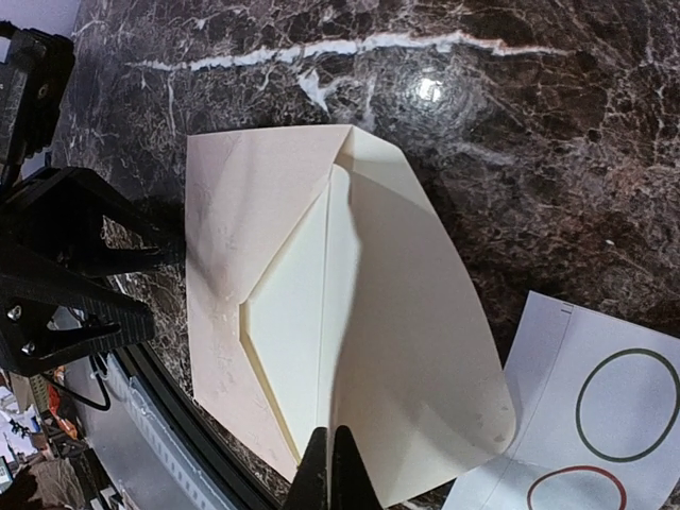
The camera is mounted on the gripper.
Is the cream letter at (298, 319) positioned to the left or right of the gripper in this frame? Left, no doubt.
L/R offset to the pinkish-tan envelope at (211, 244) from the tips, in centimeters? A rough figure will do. Something like 6 centimeters left.
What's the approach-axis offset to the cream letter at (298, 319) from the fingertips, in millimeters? Something like 54 millimeters.
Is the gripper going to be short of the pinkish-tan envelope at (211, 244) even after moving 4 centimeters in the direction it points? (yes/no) yes
